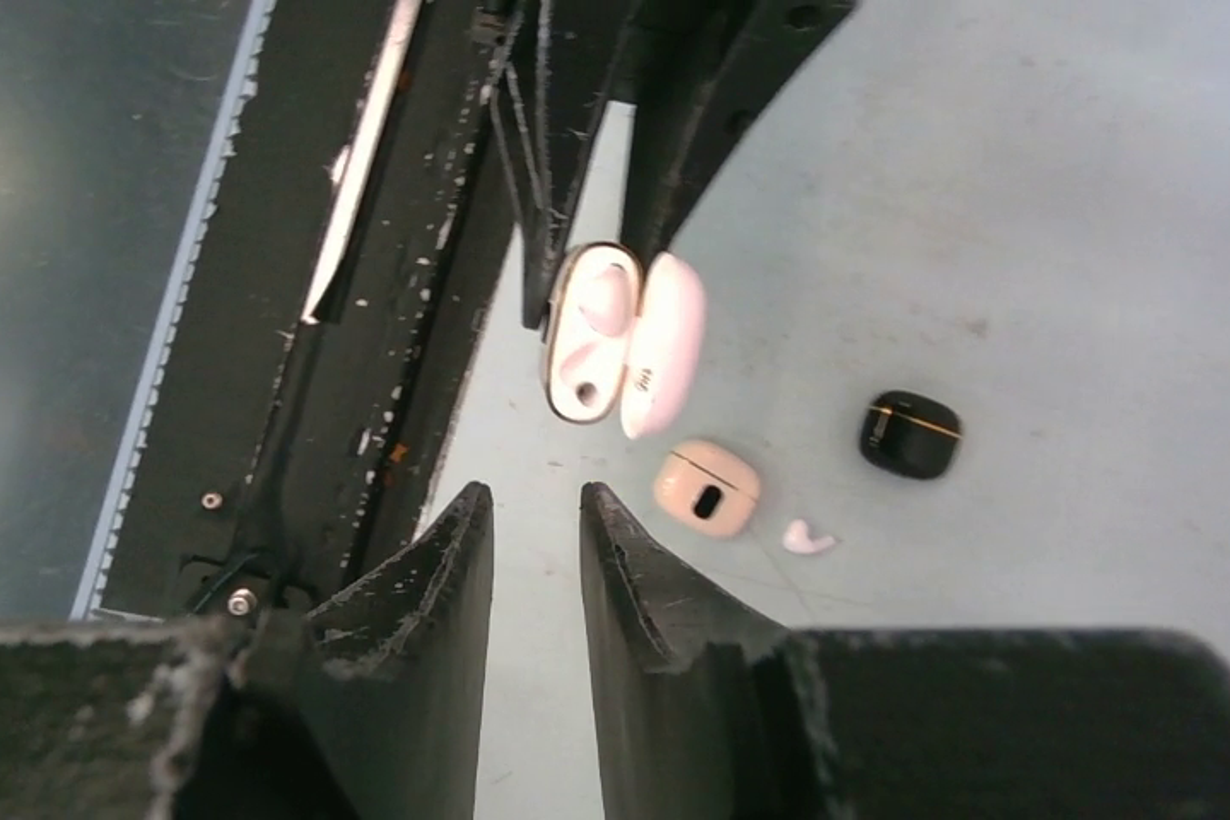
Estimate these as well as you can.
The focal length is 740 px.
<question>How much is the width of the white charging case located at <629, 315>?</question>
<answer>About 43 millimetres</answer>
<question>depth of the white charging case located at <629, 315></question>
<answer>About 210 millimetres</answer>
